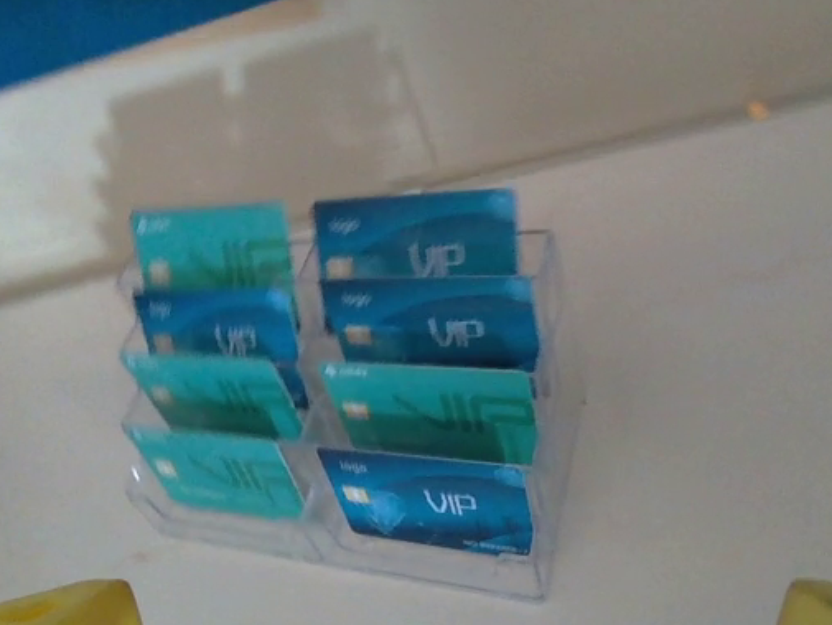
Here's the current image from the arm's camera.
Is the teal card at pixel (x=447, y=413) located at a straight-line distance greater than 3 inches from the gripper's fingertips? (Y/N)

Y

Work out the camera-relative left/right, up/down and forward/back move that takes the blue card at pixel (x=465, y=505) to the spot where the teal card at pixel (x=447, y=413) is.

Left by 0.3 inches, up by 1.4 inches and back by 0.1 inches

